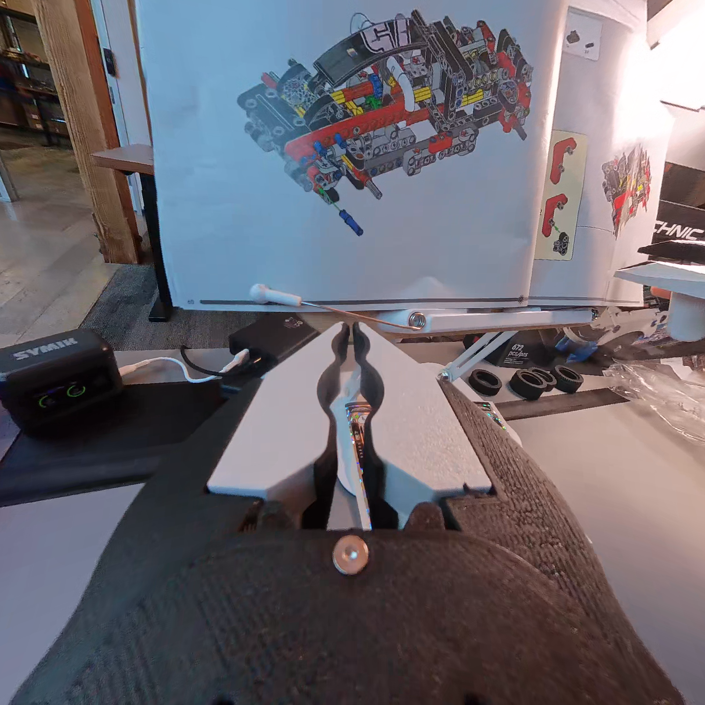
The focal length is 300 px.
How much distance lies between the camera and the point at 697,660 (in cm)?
20.4

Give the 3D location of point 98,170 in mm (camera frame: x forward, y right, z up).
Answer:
(1686, -1445, 1039)

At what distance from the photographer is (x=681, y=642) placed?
21.1 cm

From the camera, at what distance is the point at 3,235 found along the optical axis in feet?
6.649

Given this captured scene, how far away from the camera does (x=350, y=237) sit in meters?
0.157

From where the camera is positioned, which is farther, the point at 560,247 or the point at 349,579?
the point at 560,247

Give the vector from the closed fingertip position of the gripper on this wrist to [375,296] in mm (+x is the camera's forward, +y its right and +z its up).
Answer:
(15, 13, 17)

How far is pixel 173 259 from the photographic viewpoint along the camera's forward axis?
0.150 m

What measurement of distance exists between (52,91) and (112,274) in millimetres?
4605

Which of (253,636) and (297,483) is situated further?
(297,483)

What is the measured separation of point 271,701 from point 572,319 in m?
0.286

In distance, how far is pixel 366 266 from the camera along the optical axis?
163mm

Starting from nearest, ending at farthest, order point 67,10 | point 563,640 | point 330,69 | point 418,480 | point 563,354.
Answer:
point 563,640 < point 418,480 < point 330,69 < point 563,354 < point 67,10

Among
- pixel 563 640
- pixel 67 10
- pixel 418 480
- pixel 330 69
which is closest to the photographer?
pixel 563 640

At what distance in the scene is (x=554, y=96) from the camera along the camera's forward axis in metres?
0.177

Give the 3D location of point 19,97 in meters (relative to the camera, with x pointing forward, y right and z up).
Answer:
(3.892, -4.379, 3.350)

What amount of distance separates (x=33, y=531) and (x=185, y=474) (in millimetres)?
230

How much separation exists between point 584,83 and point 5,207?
391.8 centimetres

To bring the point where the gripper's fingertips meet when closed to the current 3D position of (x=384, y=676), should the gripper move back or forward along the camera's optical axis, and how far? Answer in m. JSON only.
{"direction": "back", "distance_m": 0.114}

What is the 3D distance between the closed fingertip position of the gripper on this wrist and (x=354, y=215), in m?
0.058

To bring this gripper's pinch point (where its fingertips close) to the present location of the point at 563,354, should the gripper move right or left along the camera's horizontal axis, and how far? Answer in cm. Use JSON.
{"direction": "right", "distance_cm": 33.9}

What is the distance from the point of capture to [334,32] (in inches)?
5.33

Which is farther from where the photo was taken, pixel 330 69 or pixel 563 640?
pixel 330 69

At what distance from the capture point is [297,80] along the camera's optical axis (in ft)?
0.448

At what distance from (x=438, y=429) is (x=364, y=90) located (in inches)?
6.38

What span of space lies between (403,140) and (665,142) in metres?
0.343

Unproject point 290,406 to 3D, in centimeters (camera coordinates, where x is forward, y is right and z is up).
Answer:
(8.6, -1.8, -1.6)
